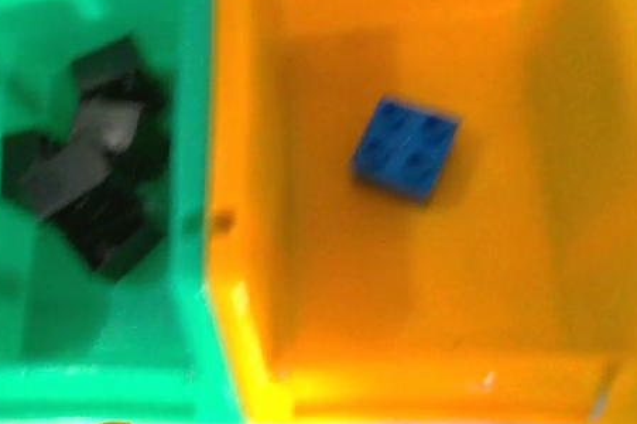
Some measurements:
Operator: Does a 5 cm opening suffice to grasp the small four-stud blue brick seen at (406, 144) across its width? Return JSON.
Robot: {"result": true}
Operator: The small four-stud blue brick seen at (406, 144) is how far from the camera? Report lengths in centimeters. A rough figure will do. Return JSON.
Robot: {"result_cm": 21}
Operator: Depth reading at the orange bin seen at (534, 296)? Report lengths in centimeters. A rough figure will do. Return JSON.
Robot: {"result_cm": 20}
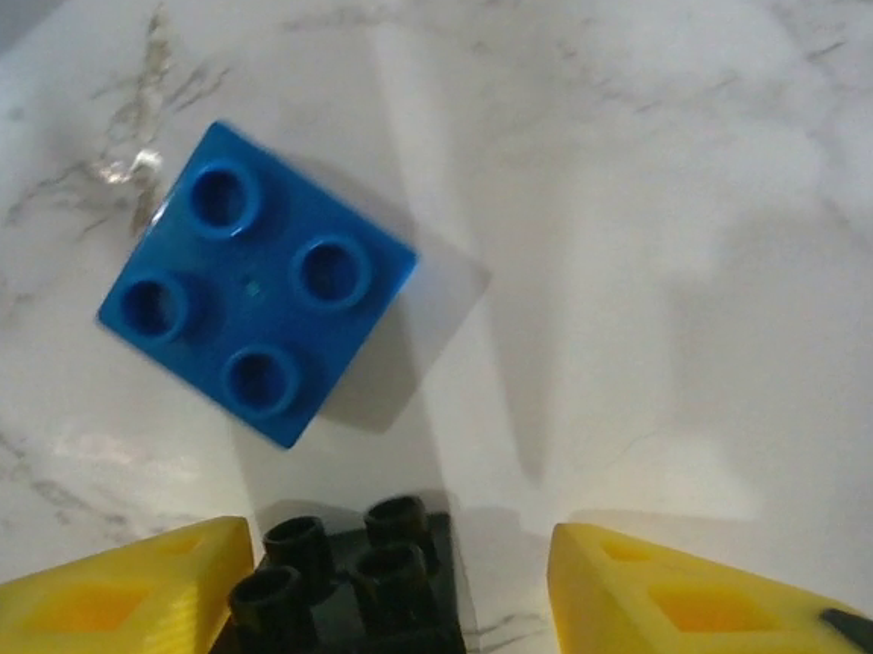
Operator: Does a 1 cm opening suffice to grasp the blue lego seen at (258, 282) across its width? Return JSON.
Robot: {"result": false}
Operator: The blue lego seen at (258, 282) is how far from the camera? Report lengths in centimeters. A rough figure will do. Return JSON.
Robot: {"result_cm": 7}
